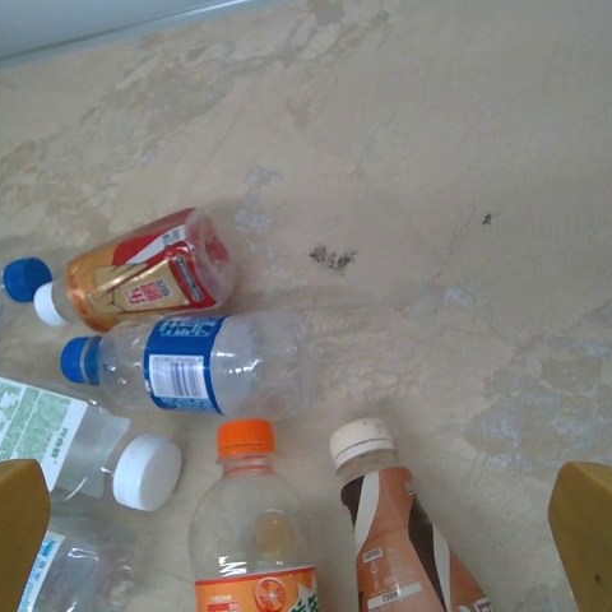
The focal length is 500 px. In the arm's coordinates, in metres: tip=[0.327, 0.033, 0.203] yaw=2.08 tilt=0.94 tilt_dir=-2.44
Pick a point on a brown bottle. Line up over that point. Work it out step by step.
Brown bottle: pixel (408, 570)
Going straight down, the gripper lands at: (386, 519)
Gap right in the picture ≈ 0.009 m
Gap up in the picture ≈ -0.021 m
Picture right, in the arm's axes = (cos(yaw), sin(yaw)) = (cos(2.08), sin(2.08)) = (-0.487, 0.873)
Picture up, in the arm's axes = (-sin(yaw), cos(yaw)) = (-0.873, -0.487)
Move = gap right × picture right + gap up × picture up = 0.009 × (-0.487, 0.873) + (-0.021) × (-0.873, -0.487) = (0.014, 0.018) m
New position = tip + move = (0.327, 0.033) + (0.014, 0.018) = (0.341, 0.051) m
Distance to move = √(0.014² + 0.018²) = 0.023 m
Already lined up (within 0.02 m)? 0.023 ≥ 0.02, so no
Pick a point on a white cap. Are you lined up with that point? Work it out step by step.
White cap: pixel (148, 468)
Going straight down, the gripper lands at: (386, 519)
Gap right in the picture ≈ -0.126 m
Gap up in the picture ≈ 0.026 m
Picture right, in the arm's axes = (cos(yaw), sin(yaw)) = (cos(2.08), sin(2.08)) = (-0.487, 0.873)
Picture up, in the arm's axes = (-sin(yaw), cos(yaw)) = (-0.873, -0.487)
Move = gap right × picture right + gap up × picture up = -0.126 × (-0.487, 0.873) + 0.026 × (-0.873, -0.487) = (0.039, -0.123) m
New position = tip + move = (0.327, 0.033) + (0.039, -0.123) = (0.366, -0.090) m
Distance to move = √(0.039² + (-0.123)²) = 0.129 m
Lined up (within 0.02 m)? 0.129 ≥ 0.02, so no
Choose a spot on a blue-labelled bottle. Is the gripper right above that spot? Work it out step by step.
Blue-labelled bottle: pixel (241, 364)
Going straight down, the gripper lands at: (386, 519)
Gap right in the picture ≈ -0.067 m
Gap up in the picture ≈ 0.074 m
Picture right, in the arm's axes = (cos(yaw), sin(yaw)) = (cos(2.08), sin(2.08)) = (-0.487, 0.873)
Picture up, in the arm's axes = (-sin(yaw), cos(yaw)) = (-0.873, -0.487)
Move = gap right × picture right + gap up × picture up = -0.067 × (-0.487, 0.873) + 0.074 × (-0.873, -0.487) = (-0.032, -0.095) m
New position = tip + move = (0.327, 0.033) + (-0.032, -0.095) = (0.295, -0.062) m
Distance to move = √((-0.032)² + (-0.095)²) = 0.100 m
Lined up (within 0.02 m)? 0.100 ≥ 0.02, so no
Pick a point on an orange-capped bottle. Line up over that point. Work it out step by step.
Orange-capped bottle: pixel (250, 542)
Going straight down, the gripper lands at: (386, 519)
Gap right in the picture ≈ -0.062 m
Gap up in the picture ≈ -0.010 m
Picture right, in the arm's axes = (cos(yaw), sin(yaw)) = (cos(2.08), sin(2.08)) = (-0.487, 0.873)
Picture up, in the arm's axes = (-sin(yaw), cos(yaw)) = (-0.873, -0.487)
Move = gap right × picture right + gap up × picture up = -0.062 × (-0.487, 0.873) + (-0.010) × (-0.873, -0.487) = (0.039, -0.049) m
New position = tip + move = (0.327, 0.033) + (0.039, -0.049) = (0.366, -0.016) m
Distance to move = √(0.039² + (-0.049)²) = 0.063 m
Already lined up (within 0.02 m)? 0.063 ≥ 0.02, so no
